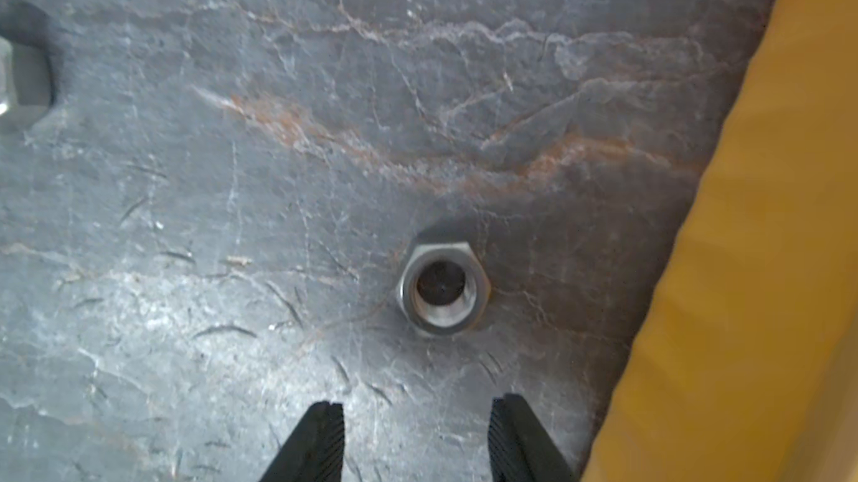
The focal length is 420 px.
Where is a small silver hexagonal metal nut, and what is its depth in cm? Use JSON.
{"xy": [445, 288], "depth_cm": 12.2}
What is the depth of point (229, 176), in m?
0.118
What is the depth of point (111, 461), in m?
0.125
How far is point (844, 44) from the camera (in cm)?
8.0
